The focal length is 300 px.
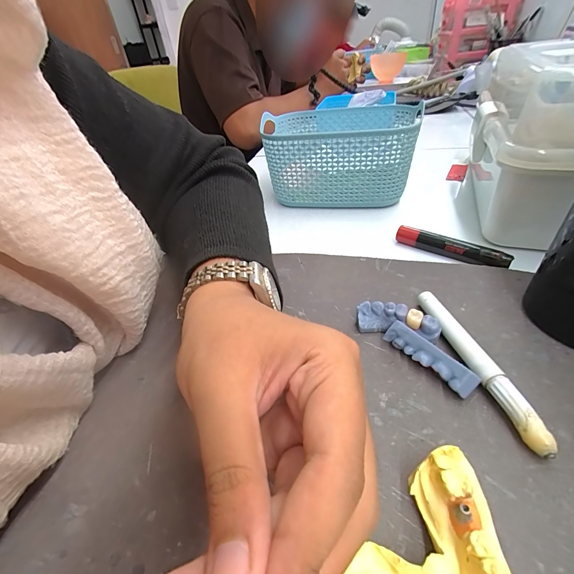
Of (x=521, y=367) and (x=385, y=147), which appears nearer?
(x=521, y=367)

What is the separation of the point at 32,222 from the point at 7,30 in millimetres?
71

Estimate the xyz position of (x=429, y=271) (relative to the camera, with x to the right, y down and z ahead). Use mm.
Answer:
(113, -12, 240)

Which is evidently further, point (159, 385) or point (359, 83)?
point (359, 83)

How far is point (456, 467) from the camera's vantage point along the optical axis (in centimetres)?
11.6

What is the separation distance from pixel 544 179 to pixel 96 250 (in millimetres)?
289

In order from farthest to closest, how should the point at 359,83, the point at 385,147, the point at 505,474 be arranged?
the point at 359,83, the point at 385,147, the point at 505,474

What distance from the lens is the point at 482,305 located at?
21.0 cm

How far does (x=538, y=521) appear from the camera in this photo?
0.386 feet

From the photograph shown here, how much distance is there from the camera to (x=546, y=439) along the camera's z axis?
0.427 ft

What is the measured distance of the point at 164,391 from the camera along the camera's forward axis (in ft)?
0.60

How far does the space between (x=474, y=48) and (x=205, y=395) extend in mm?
1245

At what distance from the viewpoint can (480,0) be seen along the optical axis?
0.80m

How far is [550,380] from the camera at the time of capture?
162 millimetres

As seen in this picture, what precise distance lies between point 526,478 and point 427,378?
0.186ft

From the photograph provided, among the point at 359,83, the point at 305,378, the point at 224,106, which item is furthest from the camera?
the point at 359,83

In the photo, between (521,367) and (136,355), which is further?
(136,355)

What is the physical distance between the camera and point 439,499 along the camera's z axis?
0.12 metres

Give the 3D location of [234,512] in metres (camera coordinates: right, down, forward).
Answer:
(-0.013, 0.056, 0.075)

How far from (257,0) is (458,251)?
0.93 m

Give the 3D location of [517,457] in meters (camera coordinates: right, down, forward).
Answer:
(0.104, 0.077, 0.136)

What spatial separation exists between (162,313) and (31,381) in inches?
4.34

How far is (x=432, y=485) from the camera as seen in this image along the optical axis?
0.12 m
